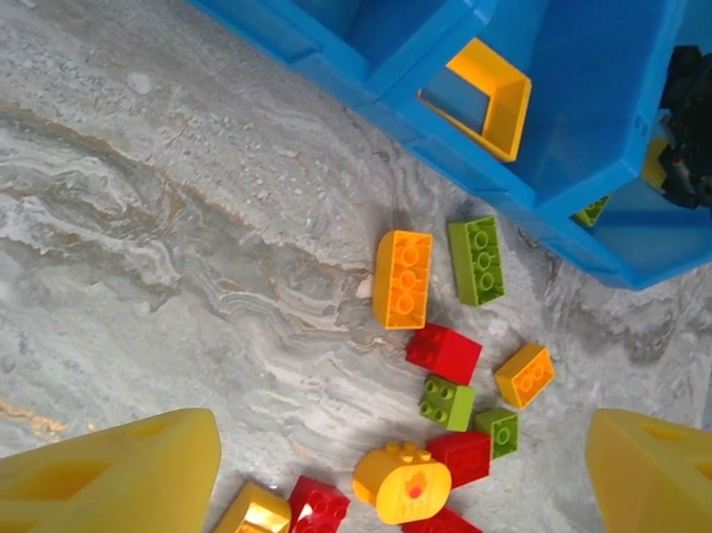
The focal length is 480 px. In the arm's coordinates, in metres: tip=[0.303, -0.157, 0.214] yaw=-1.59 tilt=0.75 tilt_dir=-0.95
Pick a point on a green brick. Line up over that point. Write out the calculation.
Green brick: pixel (476, 259)
Spot straight below the gripper: (178, 316)
Error right in the image ~ 0.201 m
Error up in the image ~ 0.027 m
Image right, in the arm's axes = (cos(yaw), sin(yaw)) = (cos(-1.59), sin(-1.59)) = (-0.019, -1.000)
Image up, in the arm's axes = (-sin(yaw), cos(yaw)) = (1.000, -0.019)
Move = error right * image right + error up * image up = 0.201 * (-0.019, -1.000) + 0.027 * (1.000, -0.019) = (0.023, -0.202) m
Target = tip + move = (0.303, -0.157) + (0.023, -0.202) = (0.326, -0.359) m
Length of the move = sqrt(0.023**2 + (-0.202)**2) = 0.203 m
Lined up to begin with (within 0.02 m)? 0.203 >= 0.02, so no
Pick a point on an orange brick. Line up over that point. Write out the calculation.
Orange brick: pixel (403, 280)
Spot straight below the gripper: (178, 316)
Error right in the image ~ 0.139 m
Error up in the image ~ 0.015 m
Image right, in the arm's axes = (cos(yaw), sin(yaw)) = (cos(-1.59), sin(-1.59)) = (-0.019, -1.000)
Image up, in the arm's axes = (-sin(yaw), cos(yaw)) = (1.000, -0.019)
Move = error right * image right + error up * image up = 0.139 * (-0.019, -1.000) + 0.015 * (1.000, -0.019) = (0.012, -0.139) m
Target = tip + move = (0.303, -0.157) + (0.012, -0.139) = (0.315, -0.296) m
Length of the move = sqrt(0.012**2 + (-0.139)**2) = 0.140 m
Lined up to begin with (within 0.02 m)? 0.140 >= 0.02, so no
